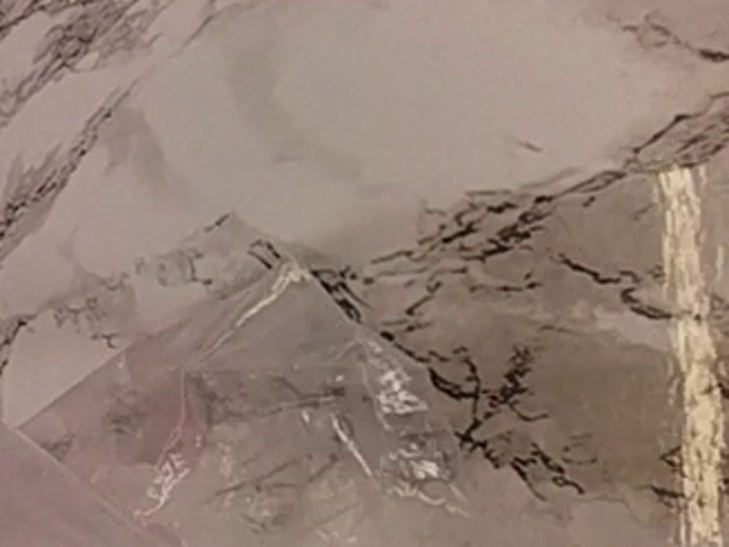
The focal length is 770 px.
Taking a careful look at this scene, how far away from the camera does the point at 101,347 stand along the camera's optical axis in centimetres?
21.6

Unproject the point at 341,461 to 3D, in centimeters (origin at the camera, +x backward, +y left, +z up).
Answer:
(-16.2, 0.5, -4.0)

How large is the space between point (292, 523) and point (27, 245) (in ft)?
0.491

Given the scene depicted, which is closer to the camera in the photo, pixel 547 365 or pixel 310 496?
pixel 547 365

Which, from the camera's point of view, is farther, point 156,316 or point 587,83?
point 156,316

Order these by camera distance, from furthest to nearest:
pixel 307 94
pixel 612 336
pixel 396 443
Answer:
pixel 307 94 → pixel 396 443 → pixel 612 336

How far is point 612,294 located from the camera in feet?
0.451

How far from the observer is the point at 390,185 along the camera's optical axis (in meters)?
0.171

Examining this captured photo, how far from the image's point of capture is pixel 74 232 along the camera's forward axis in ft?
0.777

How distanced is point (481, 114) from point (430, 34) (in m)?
0.027

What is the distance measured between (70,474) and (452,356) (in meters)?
0.124

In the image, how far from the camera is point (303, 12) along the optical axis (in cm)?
19.9

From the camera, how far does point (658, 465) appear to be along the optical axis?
0.125 metres

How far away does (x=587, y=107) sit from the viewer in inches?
5.81

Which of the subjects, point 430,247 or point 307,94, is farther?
point 307,94

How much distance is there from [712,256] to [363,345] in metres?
0.075

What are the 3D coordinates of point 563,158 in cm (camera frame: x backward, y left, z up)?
(-14.9, -4.0, 2.3)

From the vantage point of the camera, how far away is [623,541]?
12.6 cm

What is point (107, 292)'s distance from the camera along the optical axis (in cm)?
22.0

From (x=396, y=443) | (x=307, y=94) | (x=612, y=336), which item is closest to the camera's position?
(x=612, y=336)

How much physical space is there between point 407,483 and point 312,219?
6.6 cm

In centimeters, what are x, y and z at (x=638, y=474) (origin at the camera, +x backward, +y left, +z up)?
(-12.7, -4.8, -3.6)

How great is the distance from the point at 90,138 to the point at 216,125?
0.205 feet
